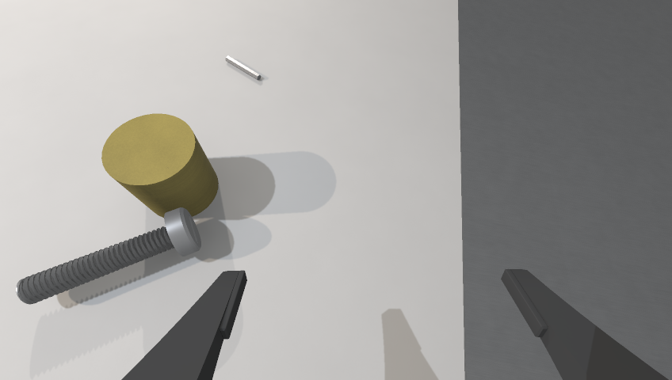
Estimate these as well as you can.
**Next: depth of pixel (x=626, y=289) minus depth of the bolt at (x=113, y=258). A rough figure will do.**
92 cm.

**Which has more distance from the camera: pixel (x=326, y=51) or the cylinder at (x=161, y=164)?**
Pixel (x=326, y=51).

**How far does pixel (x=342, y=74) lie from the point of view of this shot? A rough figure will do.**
29 cm.

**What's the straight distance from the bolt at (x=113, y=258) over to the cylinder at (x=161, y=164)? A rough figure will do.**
6 cm.

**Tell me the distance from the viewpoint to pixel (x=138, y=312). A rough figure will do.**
18 cm.

